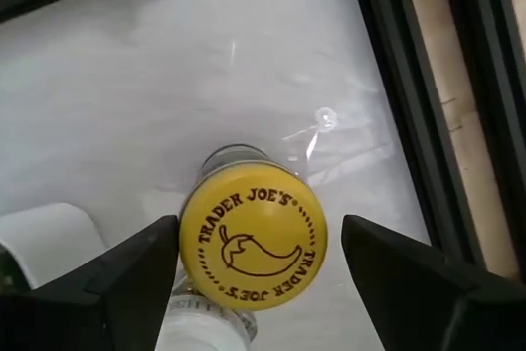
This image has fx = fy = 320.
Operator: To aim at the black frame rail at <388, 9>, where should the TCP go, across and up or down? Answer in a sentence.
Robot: The alignment correction needed for the black frame rail at <388, 9> in the gripper's frame is 8.2 centimeters to the right and 8.0 centimeters up.
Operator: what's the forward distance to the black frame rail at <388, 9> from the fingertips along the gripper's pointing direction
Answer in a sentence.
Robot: Only counting the approach direction, the black frame rail at <388, 9> is forward of the fingertip plane by 11.8 centimeters.
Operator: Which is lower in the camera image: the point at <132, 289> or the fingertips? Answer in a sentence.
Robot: The point at <132, 289> is lower in the camera image.
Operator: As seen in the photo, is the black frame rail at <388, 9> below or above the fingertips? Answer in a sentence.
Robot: The black frame rail at <388, 9> appears above the fingertips in the photo.
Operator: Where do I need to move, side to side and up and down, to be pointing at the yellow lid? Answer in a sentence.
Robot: The gripper is lined up with the yellow lid once it moves 0.4 centimeters to the left and 0.0 centimeters down.
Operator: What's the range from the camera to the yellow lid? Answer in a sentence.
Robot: The camera is separated from the yellow lid by 10.4 centimeters.
